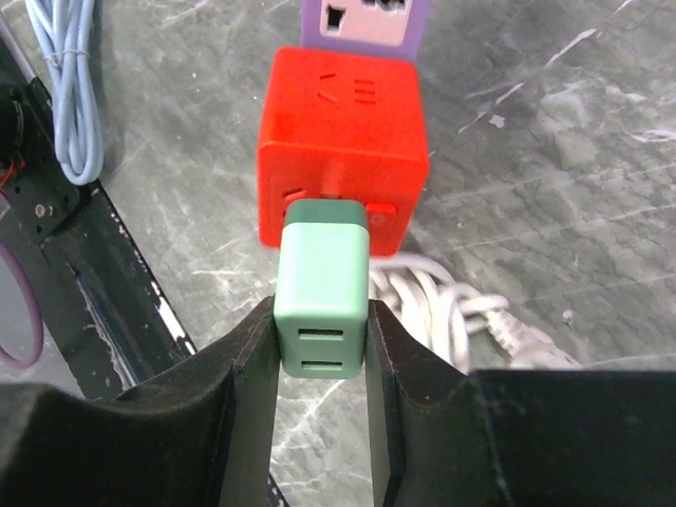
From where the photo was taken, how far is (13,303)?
15.98 inches

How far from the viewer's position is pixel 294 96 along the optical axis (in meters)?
0.164

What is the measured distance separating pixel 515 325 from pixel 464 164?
0.309 feet

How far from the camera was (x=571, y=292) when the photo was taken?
24.2 centimetres

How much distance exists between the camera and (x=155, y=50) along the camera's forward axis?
1.093 ft

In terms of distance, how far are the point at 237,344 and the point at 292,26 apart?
0.252 meters

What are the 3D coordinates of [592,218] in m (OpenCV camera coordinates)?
(0.133, -0.018, 0.236)

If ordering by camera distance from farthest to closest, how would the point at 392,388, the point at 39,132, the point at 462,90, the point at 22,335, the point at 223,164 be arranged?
the point at 22,335 > the point at 39,132 > the point at 223,164 > the point at 462,90 > the point at 392,388

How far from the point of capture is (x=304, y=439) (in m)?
0.309

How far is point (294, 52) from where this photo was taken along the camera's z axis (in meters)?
0.178

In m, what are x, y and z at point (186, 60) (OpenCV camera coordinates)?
(-0.107, -0.136, 0.324)

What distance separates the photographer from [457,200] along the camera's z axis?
0.261 metres

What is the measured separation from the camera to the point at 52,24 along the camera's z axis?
1.097 feet

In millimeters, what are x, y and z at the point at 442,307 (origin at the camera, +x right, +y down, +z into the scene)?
(58, 30, 255)

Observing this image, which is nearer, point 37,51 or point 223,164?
point 223,164

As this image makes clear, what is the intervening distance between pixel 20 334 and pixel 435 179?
38.2 cm

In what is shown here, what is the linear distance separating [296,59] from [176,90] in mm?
188

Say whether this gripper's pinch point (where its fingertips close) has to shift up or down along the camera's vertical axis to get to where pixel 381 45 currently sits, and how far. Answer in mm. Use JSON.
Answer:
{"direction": "up", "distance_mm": 101}

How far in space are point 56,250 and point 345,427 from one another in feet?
0.911

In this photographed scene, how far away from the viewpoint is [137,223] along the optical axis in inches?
13.79

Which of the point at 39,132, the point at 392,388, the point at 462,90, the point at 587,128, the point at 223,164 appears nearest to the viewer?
the point at 392,388

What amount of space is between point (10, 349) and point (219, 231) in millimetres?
248

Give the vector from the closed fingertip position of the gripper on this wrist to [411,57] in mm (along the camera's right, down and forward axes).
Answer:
(34, -98, 36)

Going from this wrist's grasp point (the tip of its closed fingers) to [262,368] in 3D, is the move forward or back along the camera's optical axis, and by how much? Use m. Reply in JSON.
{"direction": "back", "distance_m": 0.042}

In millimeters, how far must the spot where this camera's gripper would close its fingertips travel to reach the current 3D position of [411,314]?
131
